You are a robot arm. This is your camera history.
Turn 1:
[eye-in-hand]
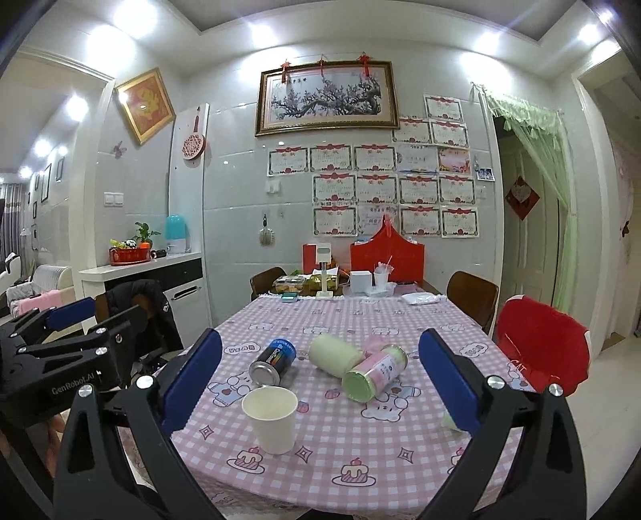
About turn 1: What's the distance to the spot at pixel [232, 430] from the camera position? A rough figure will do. 1 foot
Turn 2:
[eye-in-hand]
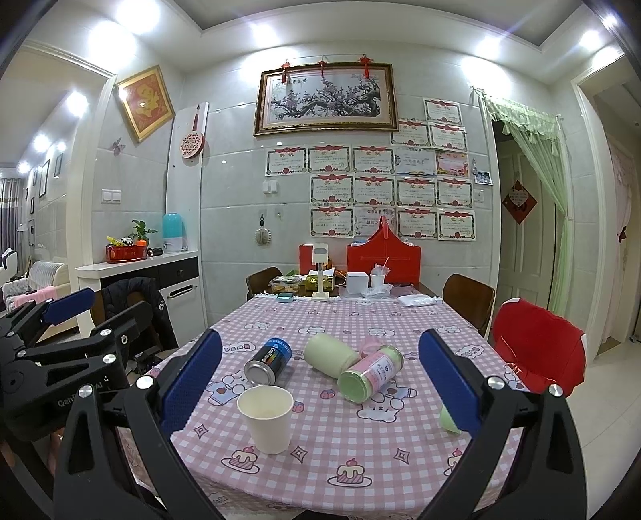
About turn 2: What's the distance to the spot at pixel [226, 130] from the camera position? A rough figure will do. 5 feet
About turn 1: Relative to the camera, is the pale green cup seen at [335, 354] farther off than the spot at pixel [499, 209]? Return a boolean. false
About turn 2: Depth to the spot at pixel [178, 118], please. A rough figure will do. 5 feet
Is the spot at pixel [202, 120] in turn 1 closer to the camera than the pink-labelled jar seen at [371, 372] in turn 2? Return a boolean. false
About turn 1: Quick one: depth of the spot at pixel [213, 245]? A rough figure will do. 6 feet
